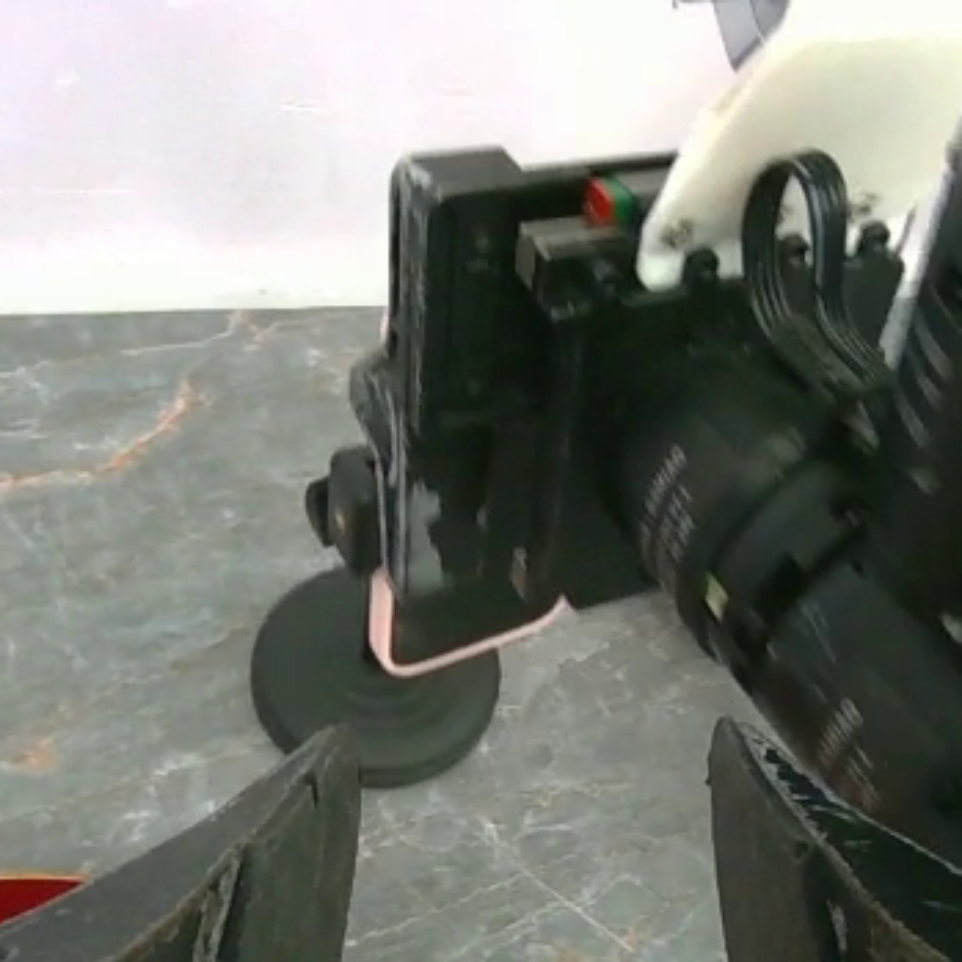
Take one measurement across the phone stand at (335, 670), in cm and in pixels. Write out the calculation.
Physical span: about 10.9 cm
Endpoints: (260, 629), (472, 747)
Apparent span = sqrt((472 - 260)^2 + (747 - 629)^2) = 243 px
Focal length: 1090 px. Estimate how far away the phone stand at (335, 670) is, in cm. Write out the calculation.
Distance = focal length * physical span / apparent span = 1090 * 10.9 / 243 = 48.9 cm
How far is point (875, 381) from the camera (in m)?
0.188
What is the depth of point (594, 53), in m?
0.581
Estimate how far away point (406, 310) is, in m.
0.200
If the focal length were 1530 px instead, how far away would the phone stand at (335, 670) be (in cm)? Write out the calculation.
Distance = focal length * physical span / apparent span = 1530 * 10.9 / 243 = 68.6 cm
